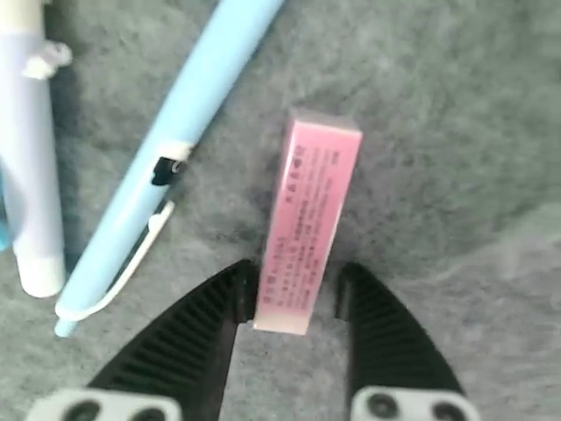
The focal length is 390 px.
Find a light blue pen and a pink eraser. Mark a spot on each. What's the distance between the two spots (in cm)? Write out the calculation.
Light blue pen: pixel (175, 148), depth: about 9.4 cm
Pink eraser: pixel (308, 231), depth: about 10.2 cm
Offset across the image: about 3.8 cm
Depth offset = 10.2 - 9.4 = 0.8 cm
Straight-line distance = sqrt(offset across the image^2 + depth offset^2) = sqrt(3.8^2 + 0.8^2) = 3.9 cm
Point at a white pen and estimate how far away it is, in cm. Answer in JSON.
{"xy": [25, 158], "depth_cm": 9.5}
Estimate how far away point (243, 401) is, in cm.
14.7
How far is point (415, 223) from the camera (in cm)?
11.0
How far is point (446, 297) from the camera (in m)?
0.12
